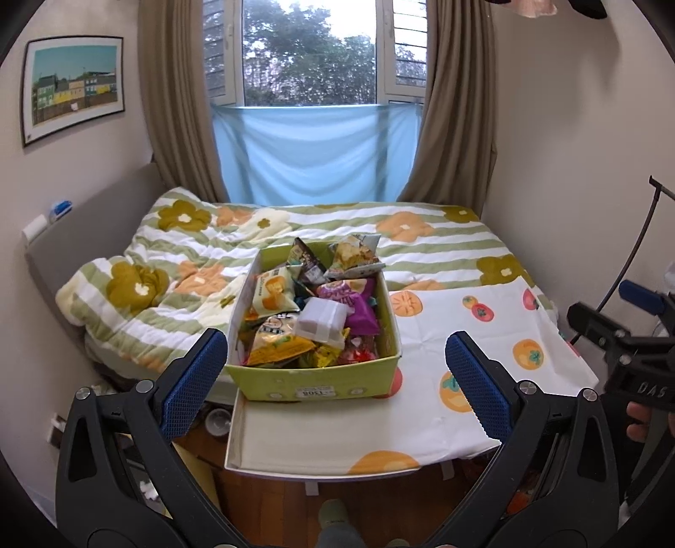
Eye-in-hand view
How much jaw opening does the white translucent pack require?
Best guess: 66 mm.
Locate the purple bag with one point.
(357,302)
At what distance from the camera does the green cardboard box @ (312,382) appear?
322 mm.
